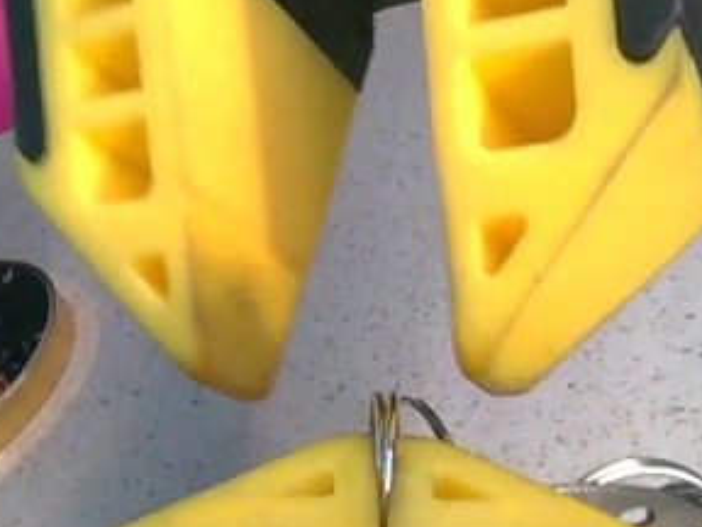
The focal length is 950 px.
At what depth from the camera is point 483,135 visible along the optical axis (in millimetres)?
94

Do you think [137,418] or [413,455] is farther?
[137,418]

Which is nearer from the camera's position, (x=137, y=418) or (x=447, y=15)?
(x=447, y=15)

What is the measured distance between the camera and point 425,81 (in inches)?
23.38

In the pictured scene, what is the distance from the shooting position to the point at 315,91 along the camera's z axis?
0.143 m

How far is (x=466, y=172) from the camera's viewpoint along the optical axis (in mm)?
92

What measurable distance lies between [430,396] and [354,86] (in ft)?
0.891

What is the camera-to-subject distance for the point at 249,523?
0.255 feet

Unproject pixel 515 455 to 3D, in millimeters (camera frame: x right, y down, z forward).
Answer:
(64, 73, 378)

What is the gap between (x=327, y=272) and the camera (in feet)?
1.623

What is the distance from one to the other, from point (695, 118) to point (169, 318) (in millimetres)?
60

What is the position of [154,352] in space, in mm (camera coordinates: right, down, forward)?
(-100, 44, 496)

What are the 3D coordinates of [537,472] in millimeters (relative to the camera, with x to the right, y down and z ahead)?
(71, 78, 369)

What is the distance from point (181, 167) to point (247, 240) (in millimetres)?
15

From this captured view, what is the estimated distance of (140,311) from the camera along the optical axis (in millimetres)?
111

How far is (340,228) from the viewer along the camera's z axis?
0.516 m

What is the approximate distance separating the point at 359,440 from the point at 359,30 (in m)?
0.090

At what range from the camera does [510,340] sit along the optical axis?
3.70 inches

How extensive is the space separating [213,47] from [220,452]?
1.101 ft

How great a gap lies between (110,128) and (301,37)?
1.53 inches
